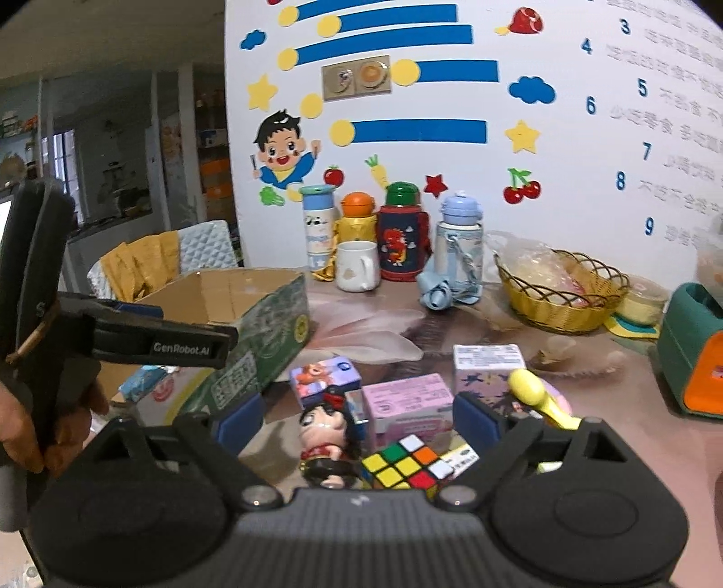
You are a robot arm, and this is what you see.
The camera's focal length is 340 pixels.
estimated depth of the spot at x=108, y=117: 263 cm
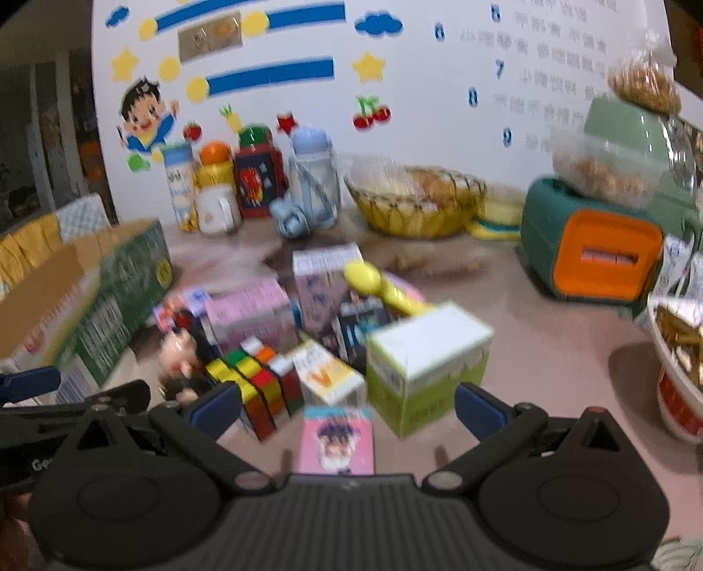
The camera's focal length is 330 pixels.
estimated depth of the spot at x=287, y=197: 68 cm
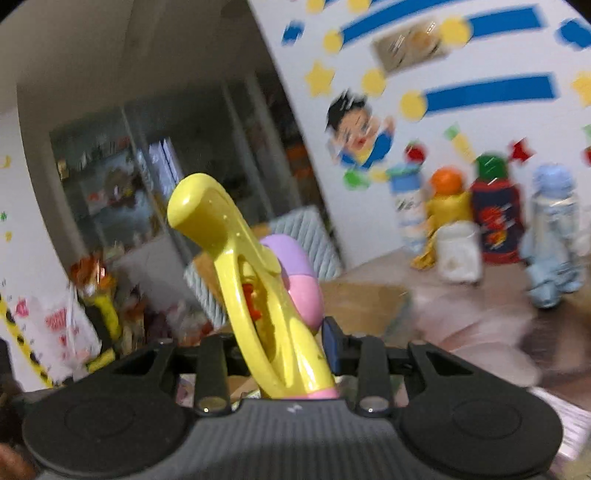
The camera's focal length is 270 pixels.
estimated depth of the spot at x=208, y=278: 64 cm
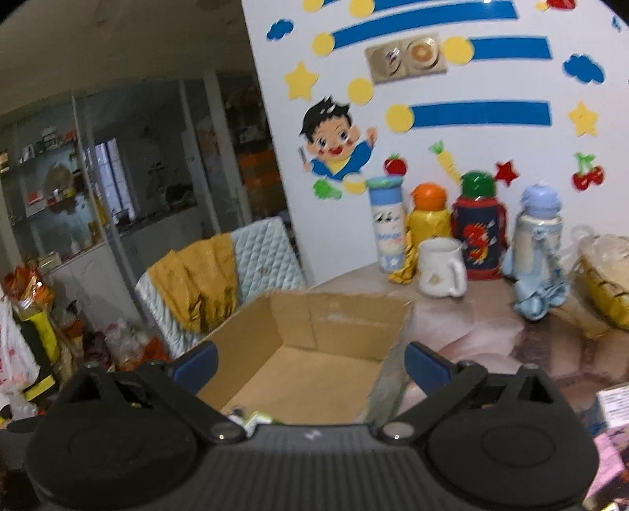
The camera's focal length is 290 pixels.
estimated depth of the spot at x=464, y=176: 47 cm
